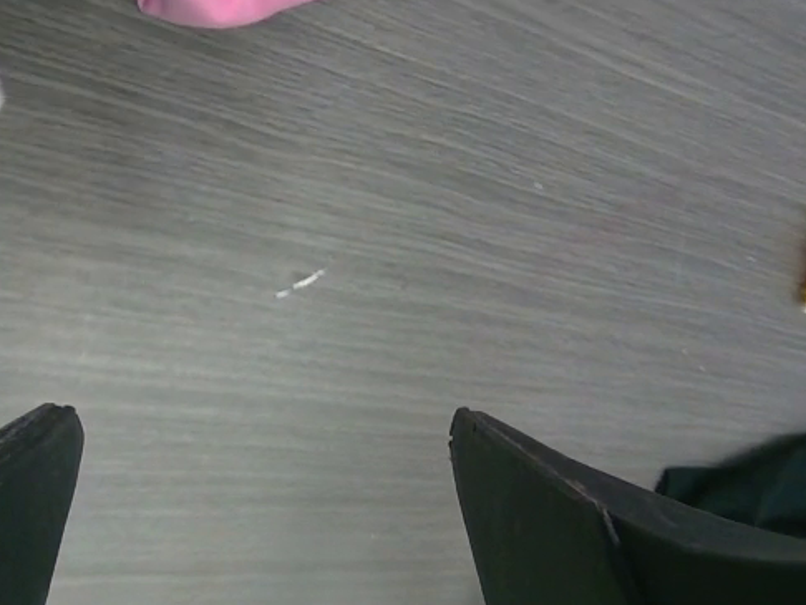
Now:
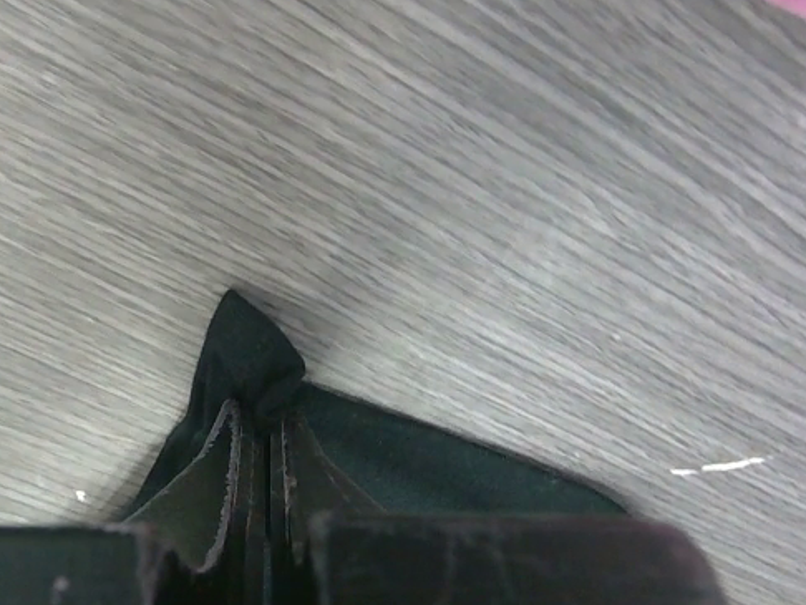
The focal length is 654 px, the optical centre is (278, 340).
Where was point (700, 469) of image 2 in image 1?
[293, 288]
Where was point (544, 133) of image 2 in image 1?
[91, 113]
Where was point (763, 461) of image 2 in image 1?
[327, 271]
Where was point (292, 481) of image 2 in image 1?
on the gripper
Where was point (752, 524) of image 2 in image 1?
[342, 313]
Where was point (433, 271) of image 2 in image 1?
[66, 211]
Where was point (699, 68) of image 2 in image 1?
[157, 58]
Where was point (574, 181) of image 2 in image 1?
[122, 135]
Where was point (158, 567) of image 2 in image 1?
on the gripper
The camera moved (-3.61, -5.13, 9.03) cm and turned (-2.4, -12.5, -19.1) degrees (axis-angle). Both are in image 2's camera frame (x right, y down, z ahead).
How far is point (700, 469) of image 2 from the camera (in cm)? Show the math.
In image 1: (293, 288)
Lens distortion: small
Corrected for the turn = (293, 288) rotated by (2.4, 12.5, 19.1) degrees = (458, 291)
Disparity in x = 458 - 700 = -242 px
Pixels from centre = 458 - 278 = 180 px
Depth = (focal length · move right - pixels from centre · move ahead) / disparity = (654 · (-3.61) - 180 · 9.03) / (-242) = (-2360.94 - 1625.4) / (-242) = -3986.34 / (-242) = 16.5 cm
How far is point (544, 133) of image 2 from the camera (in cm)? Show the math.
In image 1: (91, 113)
Lens distortion: small
Corrected for the turn = (91, 113) rotated by (2.4, 12.5, 19.1) degrees = (321, 63)
Disparity in x = 321 - 544 = -223 px
Pixels from centre = 321 - 278 = 43 px
Depth = (focal length · move right - pixels from centre · move ahead) / disparity = (654 · (-3.61) - 43 · 9.03) / (-223) = (-2360.94 - 388.29) / (-223) = -2749.23 / (-223) = 12.3 cm
